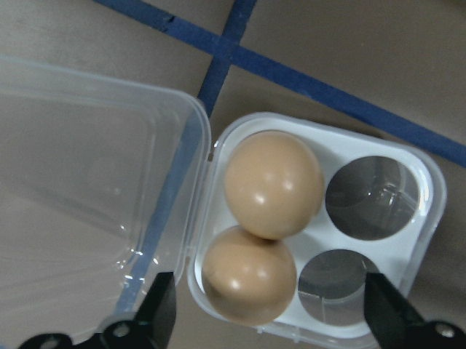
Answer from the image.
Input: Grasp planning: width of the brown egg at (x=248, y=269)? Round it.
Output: approximately 4 cm
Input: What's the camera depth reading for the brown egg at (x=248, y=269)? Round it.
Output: approximately 13 cm
